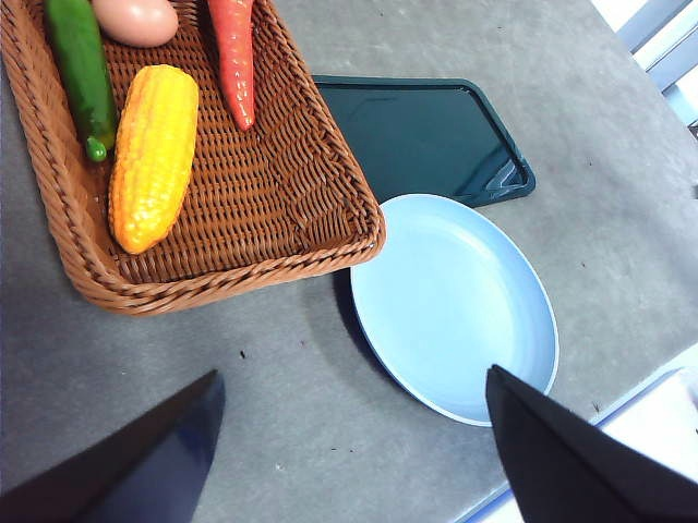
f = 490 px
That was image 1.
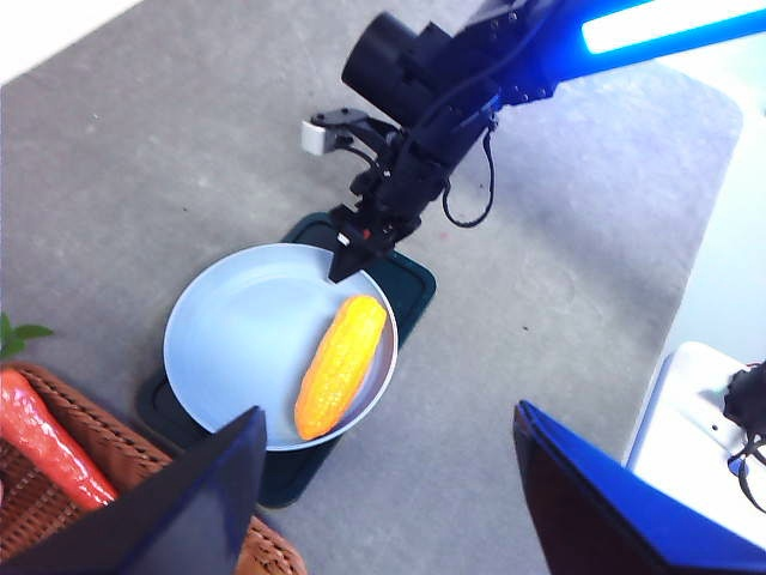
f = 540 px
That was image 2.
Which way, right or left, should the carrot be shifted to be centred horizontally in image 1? right
